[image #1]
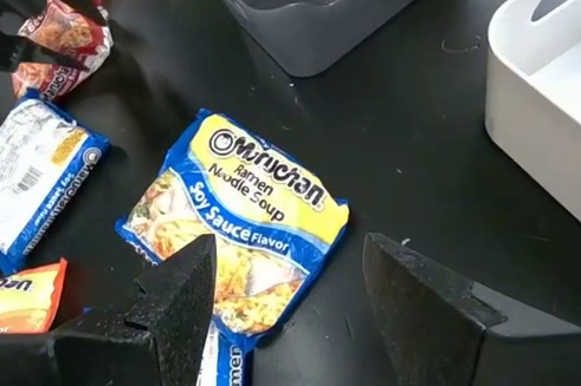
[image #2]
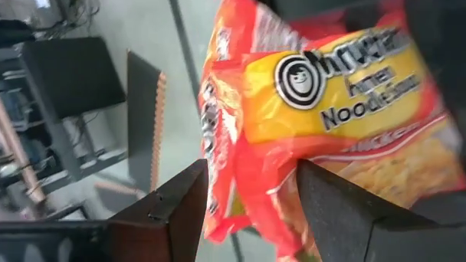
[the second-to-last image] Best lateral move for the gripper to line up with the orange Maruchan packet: left.
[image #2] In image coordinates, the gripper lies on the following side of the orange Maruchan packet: left.
